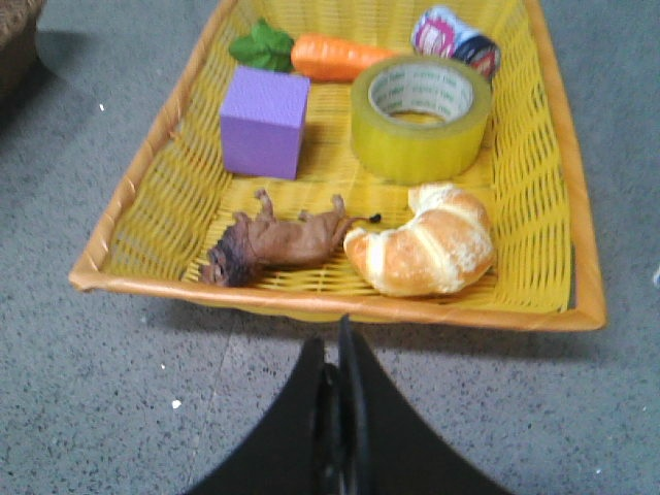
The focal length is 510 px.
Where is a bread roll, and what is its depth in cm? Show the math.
Location: (438, 253)
Endpoints: (372, 284), (483, 207)
Span in the image = sqrt((483 - 372)^2 + (284 - 207)^2) = 135 px
Actual span: about 8.8 cm
Distance = focal length * actual span / span in the image = 510 * 8.8 / 135 = 33.2 cm
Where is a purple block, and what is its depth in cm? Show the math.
Location: (264, 107)
Endpoints: (253, 174), (269, 71)
Span in the image = sqrt((269 - 253)^2 + (174 - 71)^2) = 104 px
Actual span: about 8.1 cm
Distance = focal length * actual span / span in the image = 510 * 8.1 / 104 = 39.7 cm
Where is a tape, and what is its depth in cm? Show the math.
Location: (406, 152)
Endpoints: (352, 120), (486, 120)
Span in the image = 486 - 352 = 134 px
Actual span: about 10.1 cm
Distance = focal length * actual span / span in the image = 510 * 10.1 / 134 = 38.4 cm
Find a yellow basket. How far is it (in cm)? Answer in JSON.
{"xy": [175, 200], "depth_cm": 36.3}
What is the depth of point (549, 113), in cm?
36.9
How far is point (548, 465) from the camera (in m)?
0.277
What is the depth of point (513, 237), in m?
0.347
